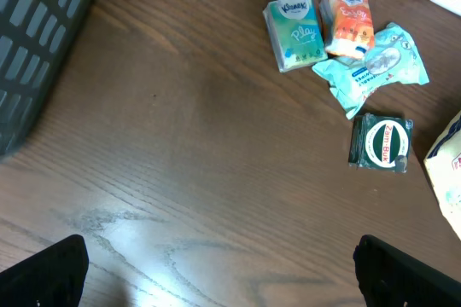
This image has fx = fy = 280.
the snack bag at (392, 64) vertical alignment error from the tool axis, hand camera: 2.7 centimeters up
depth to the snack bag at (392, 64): 30.5 centimeters
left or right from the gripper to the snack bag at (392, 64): right
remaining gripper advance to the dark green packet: 22.9 centimeters
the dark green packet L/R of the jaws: right
